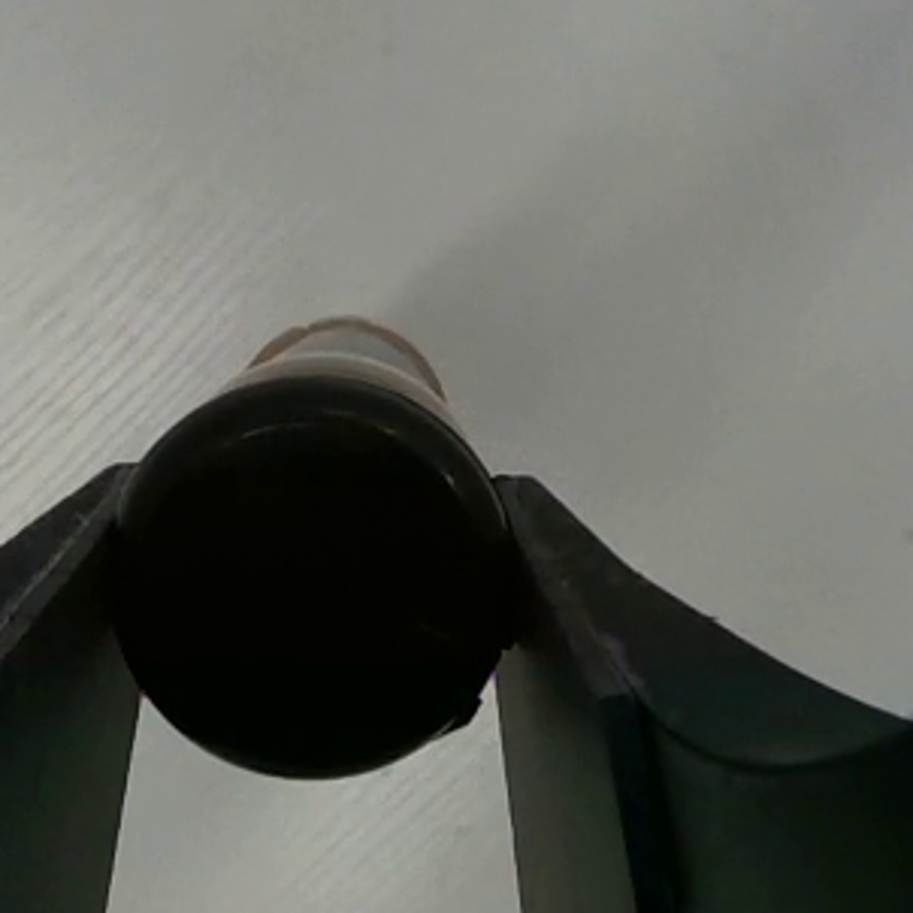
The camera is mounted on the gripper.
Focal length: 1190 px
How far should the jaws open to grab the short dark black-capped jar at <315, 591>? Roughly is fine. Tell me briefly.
The breadth of the short dark black-capped jar at <315, 591> is about 4 centimetres.
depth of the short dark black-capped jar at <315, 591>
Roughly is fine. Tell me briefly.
The short dark black-capped jar at <315, 591> has a depth from the camera of 12 centimetres.
